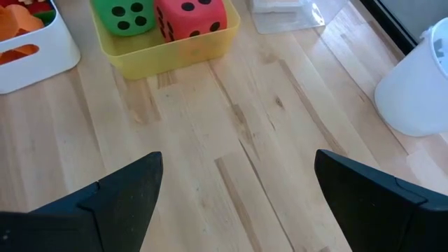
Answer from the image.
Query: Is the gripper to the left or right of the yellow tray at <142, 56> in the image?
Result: Right.
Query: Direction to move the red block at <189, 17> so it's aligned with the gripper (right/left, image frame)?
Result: Right.
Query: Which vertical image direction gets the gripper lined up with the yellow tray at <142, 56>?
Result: Up.
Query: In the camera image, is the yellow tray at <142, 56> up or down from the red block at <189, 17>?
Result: Down.
